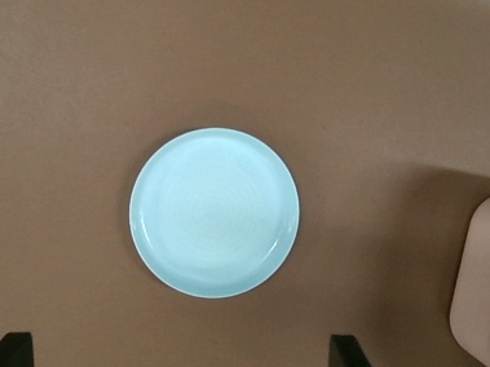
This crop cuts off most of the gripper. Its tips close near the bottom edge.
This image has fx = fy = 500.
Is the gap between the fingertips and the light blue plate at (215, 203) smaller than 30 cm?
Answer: No
